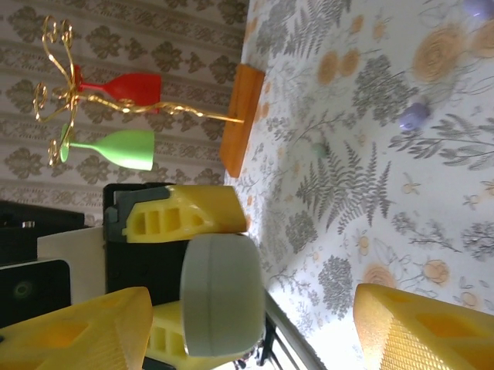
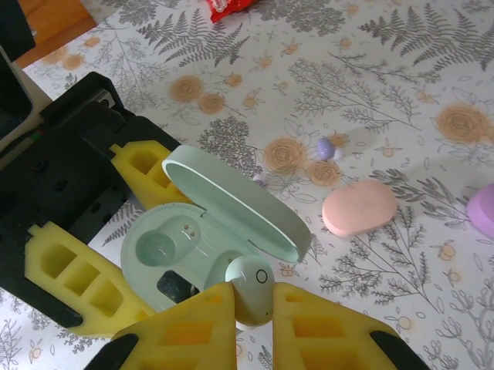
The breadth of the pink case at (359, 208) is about 0.041 meters.
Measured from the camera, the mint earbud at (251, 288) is 0.087 meters away.
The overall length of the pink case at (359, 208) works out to 0.061 meters.
